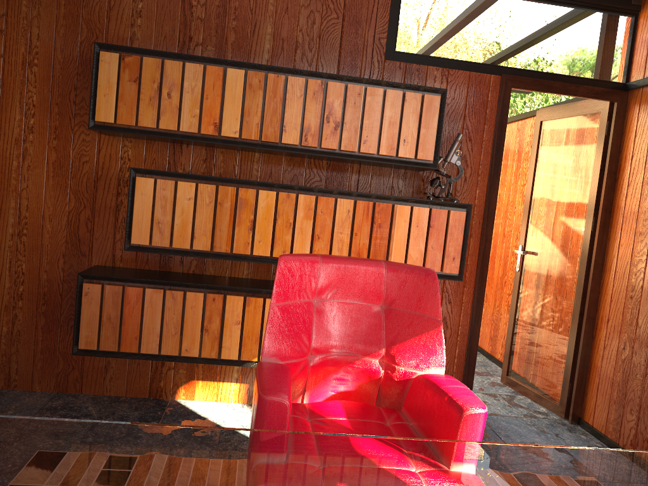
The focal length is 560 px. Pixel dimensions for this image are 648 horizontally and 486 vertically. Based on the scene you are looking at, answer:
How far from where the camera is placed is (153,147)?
113 inches

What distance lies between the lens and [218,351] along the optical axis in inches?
106

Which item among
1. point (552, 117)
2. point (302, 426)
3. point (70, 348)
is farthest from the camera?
point (552, 117)

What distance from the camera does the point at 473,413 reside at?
1449 millimetres

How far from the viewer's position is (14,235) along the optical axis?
2.84 meters

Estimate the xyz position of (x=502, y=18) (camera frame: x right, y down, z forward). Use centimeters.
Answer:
(97, -122, 305)

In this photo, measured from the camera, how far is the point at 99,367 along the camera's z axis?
2.95 metres

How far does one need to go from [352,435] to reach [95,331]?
1772mm

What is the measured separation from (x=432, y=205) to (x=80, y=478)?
84.1 inches

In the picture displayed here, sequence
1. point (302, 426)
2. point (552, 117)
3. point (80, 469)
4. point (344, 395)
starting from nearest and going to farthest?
point (80, 469) < point (302, 426) < point (344, 395) < point (552, 117)

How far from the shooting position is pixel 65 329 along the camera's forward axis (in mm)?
2914

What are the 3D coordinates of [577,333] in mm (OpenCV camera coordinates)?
(1495, 532, 3311)

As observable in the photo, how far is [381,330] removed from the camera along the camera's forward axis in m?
1.95

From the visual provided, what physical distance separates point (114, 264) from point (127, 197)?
0.36 metres

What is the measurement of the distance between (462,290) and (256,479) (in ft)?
7.56

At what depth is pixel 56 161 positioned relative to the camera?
2.83 meters

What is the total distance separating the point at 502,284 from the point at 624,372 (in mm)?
1578

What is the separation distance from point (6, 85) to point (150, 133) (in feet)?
2.76

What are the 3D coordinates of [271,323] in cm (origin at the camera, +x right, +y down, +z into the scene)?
(-16, 25, 176)

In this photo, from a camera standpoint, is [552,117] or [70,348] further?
[552,117]

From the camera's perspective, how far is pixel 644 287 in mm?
2863

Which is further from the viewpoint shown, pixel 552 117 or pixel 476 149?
pixel 552 117

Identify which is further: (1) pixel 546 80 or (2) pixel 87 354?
(1) pixel 546 80
